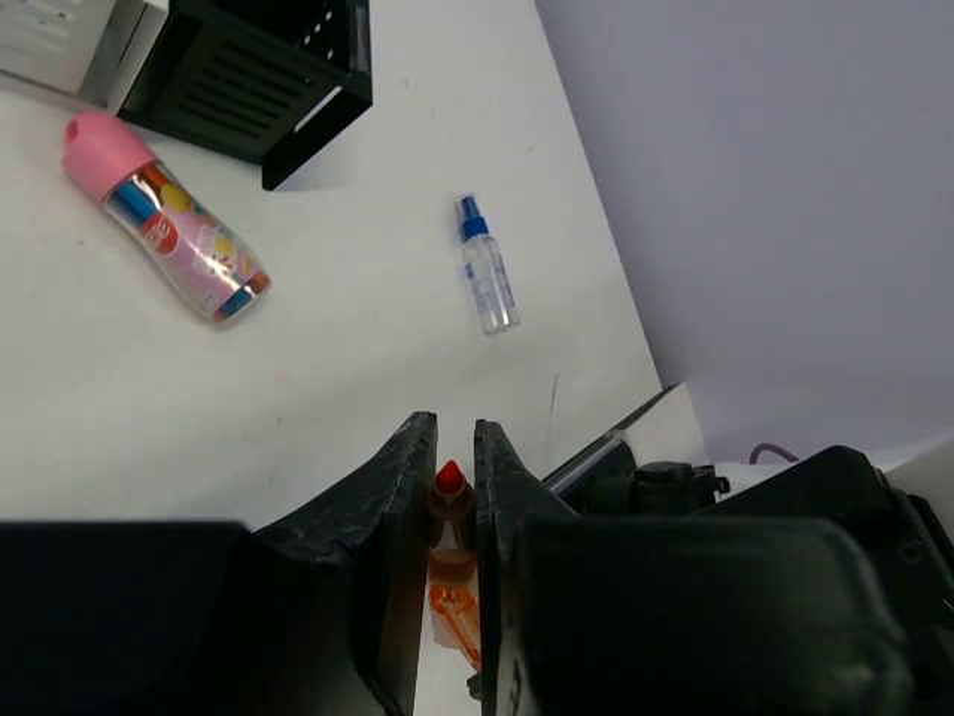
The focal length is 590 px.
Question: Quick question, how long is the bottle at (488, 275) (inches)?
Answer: around 5.2in

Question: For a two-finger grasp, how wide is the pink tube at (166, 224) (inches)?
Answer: around 1.5in

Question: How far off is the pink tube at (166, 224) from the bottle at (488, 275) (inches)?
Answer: around 11.3in

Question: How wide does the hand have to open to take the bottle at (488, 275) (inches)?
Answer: around 1.4in

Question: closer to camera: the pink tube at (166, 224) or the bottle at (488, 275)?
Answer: the pink tube

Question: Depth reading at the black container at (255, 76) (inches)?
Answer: around 12.4in

